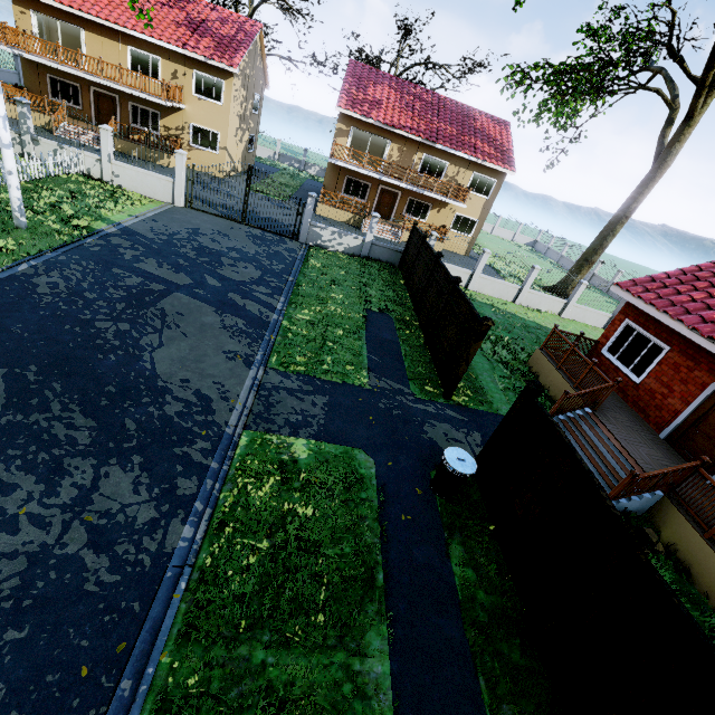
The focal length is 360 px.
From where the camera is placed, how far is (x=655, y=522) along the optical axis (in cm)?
811

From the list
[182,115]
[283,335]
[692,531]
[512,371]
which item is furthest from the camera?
[182,115]

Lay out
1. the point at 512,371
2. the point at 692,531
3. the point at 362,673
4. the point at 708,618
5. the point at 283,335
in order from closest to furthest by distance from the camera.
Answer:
the point at 362,673 < the point at 708,618 < the point at 692,531 < the point at 283,335 < the point at 512,371

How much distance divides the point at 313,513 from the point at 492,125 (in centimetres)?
3231

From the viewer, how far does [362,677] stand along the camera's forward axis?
14.6ft

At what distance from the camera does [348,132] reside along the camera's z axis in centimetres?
2517

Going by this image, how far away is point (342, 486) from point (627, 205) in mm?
27384

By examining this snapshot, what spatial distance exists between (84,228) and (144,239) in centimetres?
191

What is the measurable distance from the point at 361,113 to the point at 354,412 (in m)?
23.6

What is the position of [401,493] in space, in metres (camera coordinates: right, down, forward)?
(0.86, 2.65, 6.98)

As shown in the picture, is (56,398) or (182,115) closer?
(56,398)

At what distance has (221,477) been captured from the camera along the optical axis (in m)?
6.21

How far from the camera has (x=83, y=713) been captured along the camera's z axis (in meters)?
3.62

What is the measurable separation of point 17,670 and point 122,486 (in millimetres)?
2260

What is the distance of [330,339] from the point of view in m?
11.1

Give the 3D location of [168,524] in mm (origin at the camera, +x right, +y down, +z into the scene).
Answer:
(-2835, 2500, 5352)

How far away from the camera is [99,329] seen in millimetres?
8500

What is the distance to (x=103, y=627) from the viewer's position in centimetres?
419

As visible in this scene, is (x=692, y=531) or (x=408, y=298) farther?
(x=408, y=298)

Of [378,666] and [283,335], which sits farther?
[283,335]

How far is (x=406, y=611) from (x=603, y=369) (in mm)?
11620

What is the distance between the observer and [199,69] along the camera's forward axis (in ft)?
76.1

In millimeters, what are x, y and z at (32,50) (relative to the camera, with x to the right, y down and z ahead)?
(-20483, -19354, 22562)
